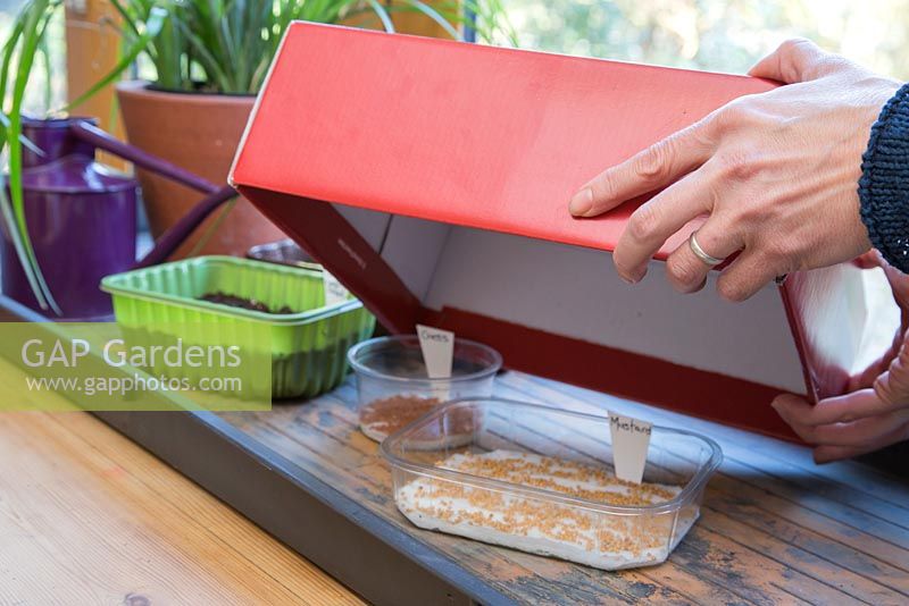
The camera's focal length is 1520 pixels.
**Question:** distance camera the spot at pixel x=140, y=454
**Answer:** 90.6 cm.

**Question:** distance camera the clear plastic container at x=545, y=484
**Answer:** 83.3 cm.

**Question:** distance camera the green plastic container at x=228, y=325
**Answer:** 93.4 cm.

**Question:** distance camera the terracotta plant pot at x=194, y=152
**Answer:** 111.6 cm.

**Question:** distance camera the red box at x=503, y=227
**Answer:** 74.3 cm.

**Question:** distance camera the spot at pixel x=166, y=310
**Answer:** 95.5 cm.

